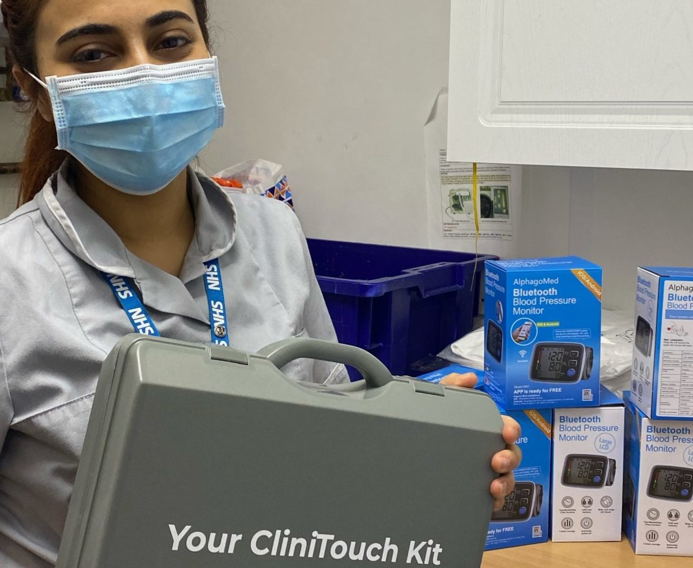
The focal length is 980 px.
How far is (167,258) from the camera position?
1052mm

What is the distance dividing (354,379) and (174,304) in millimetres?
754

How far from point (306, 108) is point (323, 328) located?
3.85ft

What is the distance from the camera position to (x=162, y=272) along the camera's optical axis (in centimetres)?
101

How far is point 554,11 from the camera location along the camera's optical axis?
150cm

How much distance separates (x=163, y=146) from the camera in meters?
1.05

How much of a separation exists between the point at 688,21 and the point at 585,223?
1.83 ft

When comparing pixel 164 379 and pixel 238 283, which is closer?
pixel 164 379

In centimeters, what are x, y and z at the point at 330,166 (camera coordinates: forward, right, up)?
(224, -4, 27)

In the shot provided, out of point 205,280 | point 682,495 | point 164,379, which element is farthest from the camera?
point 682,495

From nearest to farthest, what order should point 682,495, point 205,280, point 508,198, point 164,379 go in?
point 164,379, point 205,280, point 682,495, point 508,198

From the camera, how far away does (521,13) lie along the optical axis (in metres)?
1.53

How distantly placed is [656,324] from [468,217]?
2.48 feet

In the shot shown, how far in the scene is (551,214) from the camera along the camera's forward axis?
193cm

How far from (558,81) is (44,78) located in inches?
31.1

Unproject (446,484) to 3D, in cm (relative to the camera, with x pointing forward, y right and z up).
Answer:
(76, 8, -16)

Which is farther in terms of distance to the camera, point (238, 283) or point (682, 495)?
point (682, 495)

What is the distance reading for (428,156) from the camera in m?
2.07

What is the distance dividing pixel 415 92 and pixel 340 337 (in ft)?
2.05

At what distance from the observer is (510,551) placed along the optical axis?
1411mm

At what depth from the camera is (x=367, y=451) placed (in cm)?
73

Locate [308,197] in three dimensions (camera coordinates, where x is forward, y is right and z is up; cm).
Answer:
(229, -9, 20)

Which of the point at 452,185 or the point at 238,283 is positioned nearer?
the point at 238,283
